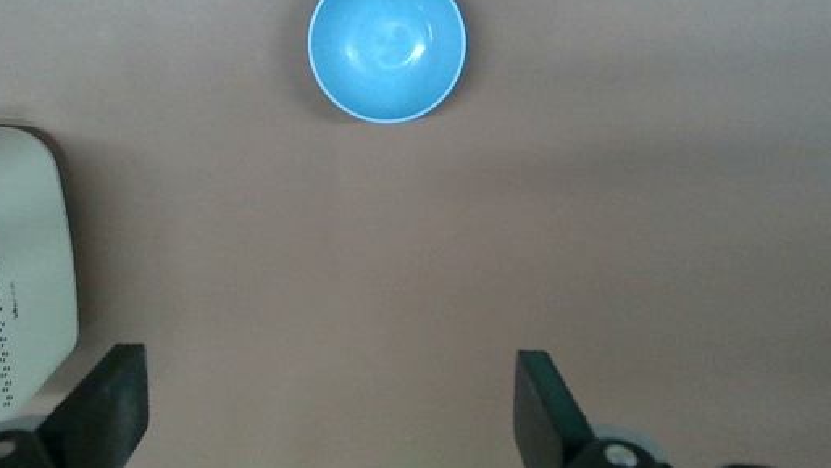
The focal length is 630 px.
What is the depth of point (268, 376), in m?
0.657
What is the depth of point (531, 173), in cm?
60.9
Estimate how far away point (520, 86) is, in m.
0.593
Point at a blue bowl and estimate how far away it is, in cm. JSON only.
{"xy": [386, 28], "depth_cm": 56.7}
